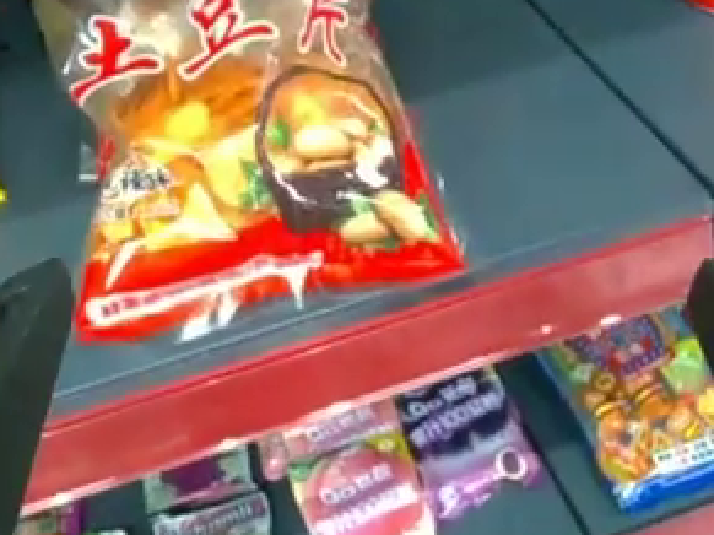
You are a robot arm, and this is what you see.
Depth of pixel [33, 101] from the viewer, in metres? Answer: 0.504 m
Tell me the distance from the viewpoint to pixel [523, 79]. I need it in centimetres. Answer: 47.4 cm
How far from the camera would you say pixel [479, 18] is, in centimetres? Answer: 52.0 cm
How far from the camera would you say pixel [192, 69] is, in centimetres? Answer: 34.6 cm
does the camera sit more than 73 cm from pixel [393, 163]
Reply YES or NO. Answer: NO
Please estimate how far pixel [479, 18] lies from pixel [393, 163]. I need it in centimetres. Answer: 20.3 cm
